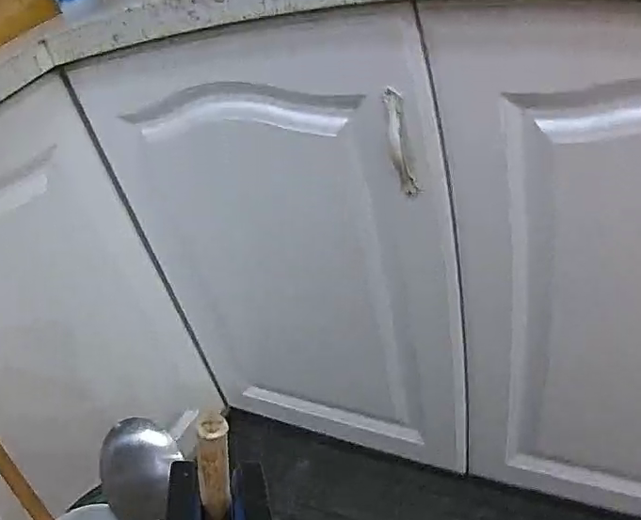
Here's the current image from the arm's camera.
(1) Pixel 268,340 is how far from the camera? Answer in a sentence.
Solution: From the lens, pixel 268,340 is about 33.1in away.
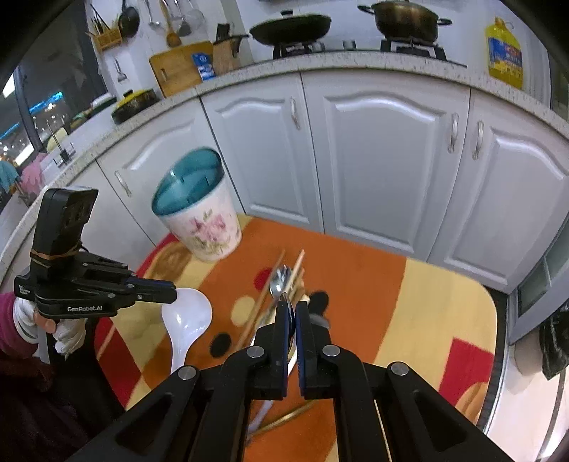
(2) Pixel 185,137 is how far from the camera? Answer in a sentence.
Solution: From the lens, pixel 185,137 is about 27.4in away.
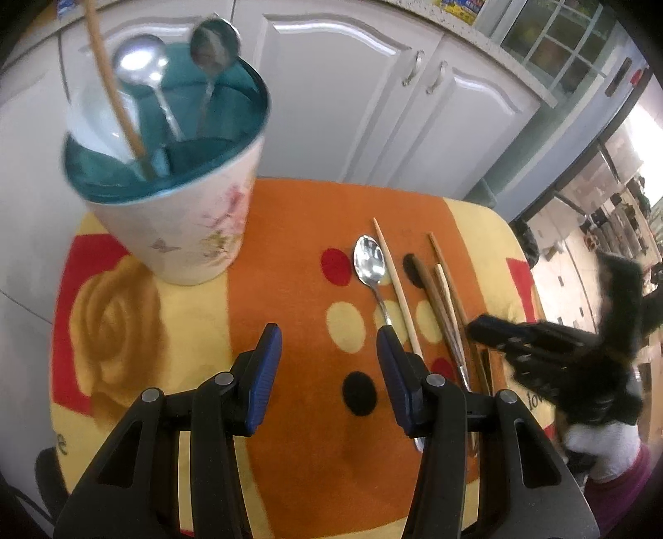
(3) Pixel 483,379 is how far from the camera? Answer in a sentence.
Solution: From the lens, pixel 483,379 is about 7.9in away.
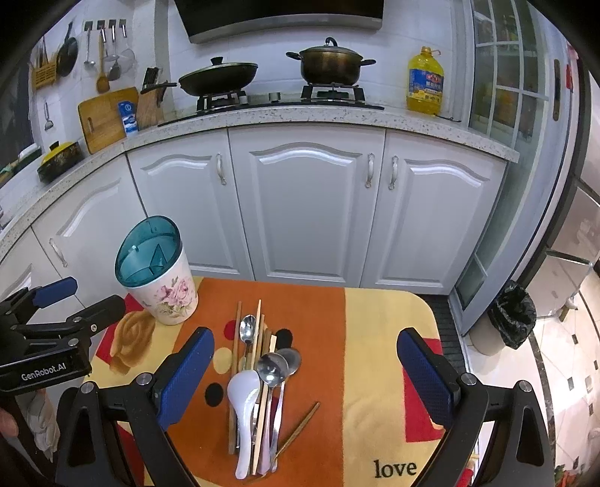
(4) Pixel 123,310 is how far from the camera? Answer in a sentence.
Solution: From the lens, pixel 123,310 is about 5.3in away.
